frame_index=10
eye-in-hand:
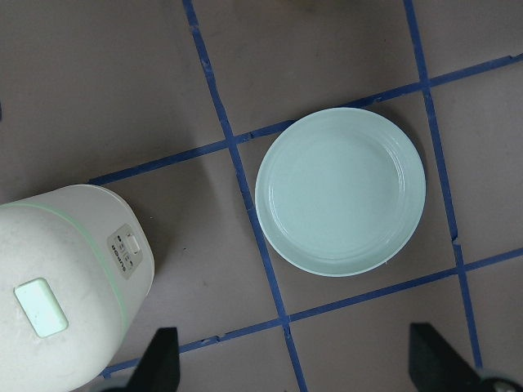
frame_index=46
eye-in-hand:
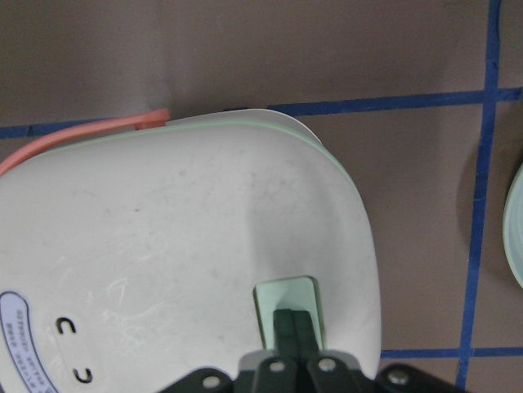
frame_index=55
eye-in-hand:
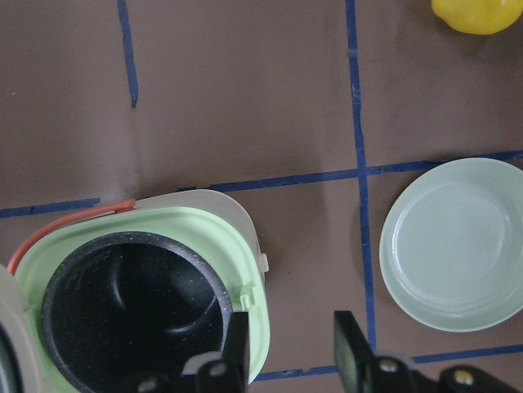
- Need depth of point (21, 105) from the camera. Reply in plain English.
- Looks like 16.5 inches.
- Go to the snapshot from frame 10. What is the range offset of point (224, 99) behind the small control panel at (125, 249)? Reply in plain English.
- Around 2.8 inches, I think.
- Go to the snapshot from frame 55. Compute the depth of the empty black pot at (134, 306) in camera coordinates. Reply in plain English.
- Depth: 15.1 inches.
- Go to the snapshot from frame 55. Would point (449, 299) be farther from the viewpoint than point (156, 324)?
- Yes
